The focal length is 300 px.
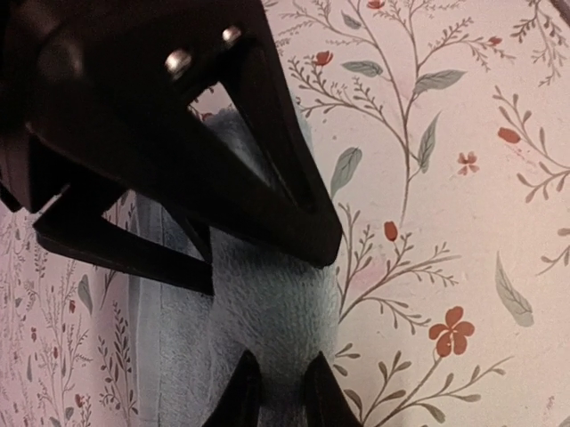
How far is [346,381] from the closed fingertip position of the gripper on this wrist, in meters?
0.033

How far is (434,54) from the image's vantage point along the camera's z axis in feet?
0.431

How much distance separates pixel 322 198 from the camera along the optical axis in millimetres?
91

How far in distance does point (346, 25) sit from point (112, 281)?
8.87 inches

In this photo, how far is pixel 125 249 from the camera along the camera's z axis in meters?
0.089

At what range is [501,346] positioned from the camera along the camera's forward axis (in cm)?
8.6

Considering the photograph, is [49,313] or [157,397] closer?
[157,397]

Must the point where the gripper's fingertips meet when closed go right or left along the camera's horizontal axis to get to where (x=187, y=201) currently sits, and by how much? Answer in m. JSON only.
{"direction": "left", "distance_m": 0.019}

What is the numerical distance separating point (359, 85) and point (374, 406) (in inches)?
5.84

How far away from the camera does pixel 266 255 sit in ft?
0.301

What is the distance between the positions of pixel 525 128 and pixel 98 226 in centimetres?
17.3

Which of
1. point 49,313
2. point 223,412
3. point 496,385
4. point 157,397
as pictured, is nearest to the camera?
point 223,412

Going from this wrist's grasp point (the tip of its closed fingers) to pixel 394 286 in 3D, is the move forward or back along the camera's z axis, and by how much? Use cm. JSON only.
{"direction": "forward", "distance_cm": 1.7}

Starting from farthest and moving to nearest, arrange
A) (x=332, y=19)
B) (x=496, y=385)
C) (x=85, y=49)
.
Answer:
(x=332, y=19), (x=496, y=385), (x=85, y=49)

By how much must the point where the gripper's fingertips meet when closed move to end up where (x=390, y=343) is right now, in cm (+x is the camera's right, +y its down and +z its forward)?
(4.1, 0.0, 1.1)

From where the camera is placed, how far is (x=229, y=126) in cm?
9.9

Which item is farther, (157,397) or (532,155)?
(157,397)

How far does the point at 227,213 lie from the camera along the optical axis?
0.062 meters

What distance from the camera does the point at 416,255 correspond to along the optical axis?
111 millimetres

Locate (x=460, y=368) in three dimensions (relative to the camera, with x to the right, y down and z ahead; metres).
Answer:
(0.067, 0.060, 0.090)

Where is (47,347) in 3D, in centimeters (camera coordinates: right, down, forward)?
(-21.7, 12.8, 20.2)

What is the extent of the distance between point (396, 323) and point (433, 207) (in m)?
0.048

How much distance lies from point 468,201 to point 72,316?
0.272 metres

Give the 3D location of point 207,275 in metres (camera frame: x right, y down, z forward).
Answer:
(-0.027, 0.024, 0.107)

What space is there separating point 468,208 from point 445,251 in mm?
20

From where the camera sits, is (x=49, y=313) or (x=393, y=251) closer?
(x=393, y=251)

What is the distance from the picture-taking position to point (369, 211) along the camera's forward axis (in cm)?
12.5
